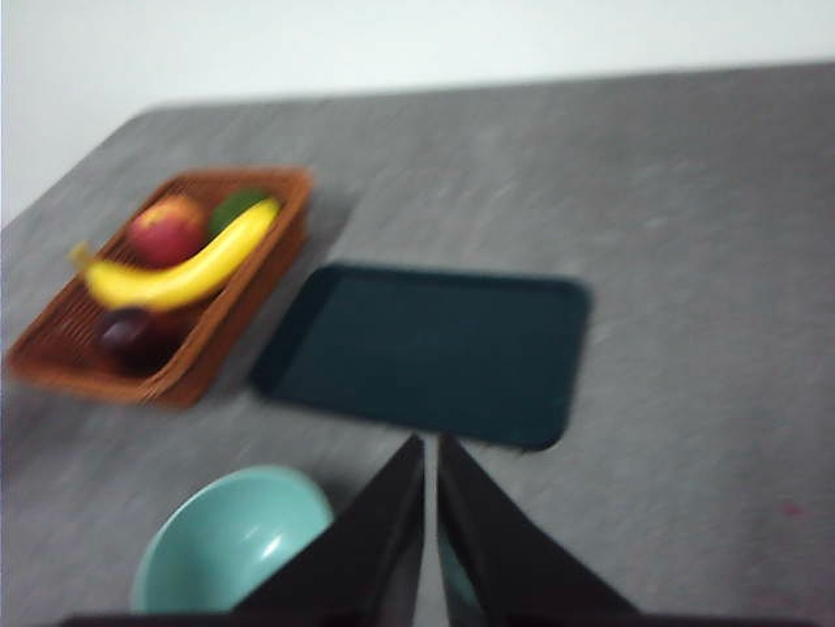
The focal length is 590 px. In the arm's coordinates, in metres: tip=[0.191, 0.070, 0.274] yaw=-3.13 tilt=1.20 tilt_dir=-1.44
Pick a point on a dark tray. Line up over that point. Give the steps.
Dark tray: at (431, 345)
Where the gripper would land: below the picture
Error right in the picture ≈ -0.066 m
Error up in the picture ≈ 0.261 m
Picture right, in the arm's axes = (cos(yaw), sin(yaw)) = (cos(-3.13), sin(-3.13)) = (-1.000, -0.012)
Picture up, in the arm's axes = (-sin(yaw), cos(yaw)) = (0.012, -1.000)
Move = error right × picture right + error up × picture up = -0.066 × (-1.000, -0.012) + 0.261 × (0.012, -1.000) = (0.069, -0.260) m
Target = tip + move = (0.191, 0.070) + (0.069, -0.260) = (0.260, -0.190) m
Distance to move = √(0.069² + (-0.260)²) = 0.269 m
Already lined up (within 0.02 m)? 0.269 ≥ 0.02, so no
